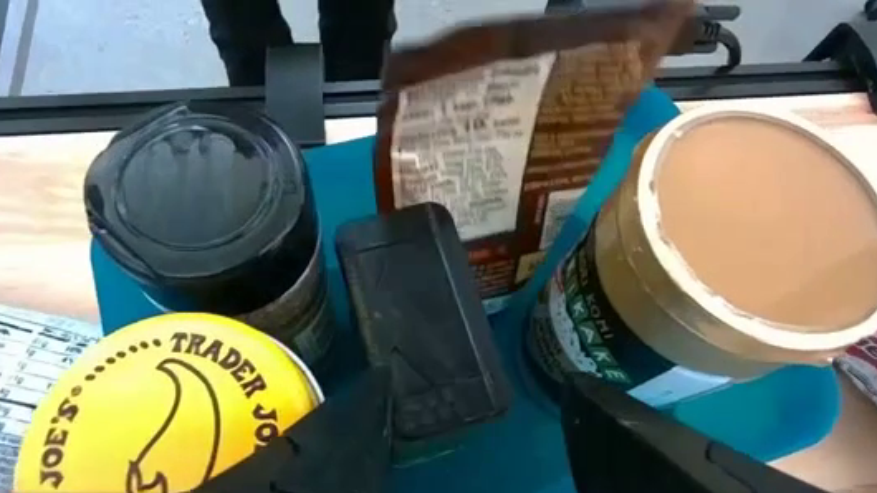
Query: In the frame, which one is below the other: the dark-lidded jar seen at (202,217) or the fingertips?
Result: the fingertips
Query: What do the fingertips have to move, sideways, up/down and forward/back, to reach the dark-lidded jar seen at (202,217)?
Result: left by 5.4 cm, up by 3.4 cm, forward by 0.7 cm
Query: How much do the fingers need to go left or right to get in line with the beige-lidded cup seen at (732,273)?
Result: right by 4.8 cm
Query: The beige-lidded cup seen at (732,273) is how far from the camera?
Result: 10.4 cm
